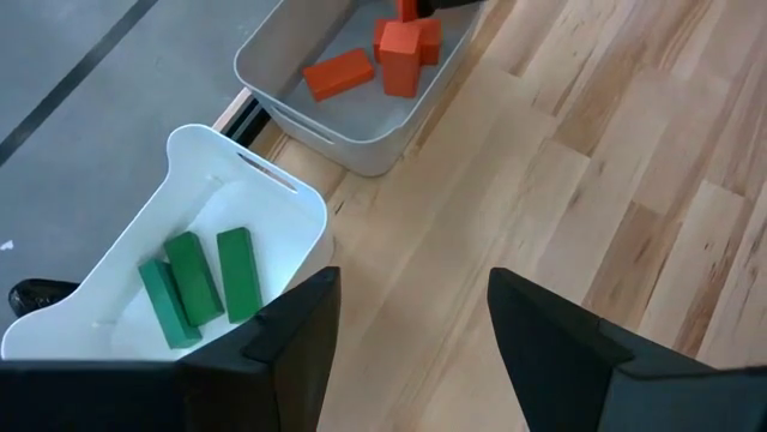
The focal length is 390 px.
To bring the jaws onto the salmon block at (342, 72) vertically in the wrist view, the gripper should travel 6.0 cm up.
The distance from the camera to the green bar block at (235, 245) is 31.7 cm.
I need to move sideways to line up with the white tray at (224, 191), and the move is 15.5 cm to the left.
The side of the gripper that the salmon block at (342, 72) is on is the left.
The remaining forward travel before the fingers are even with the white tray at (224, 191) is 23.5 cm.
In camera coordinates, the salmon block at (342, 72) has a depth of 36.0 cm.
I need to move sideways to line up with the green bar block at (235, 245), and the move is 13.4 cm to the left.
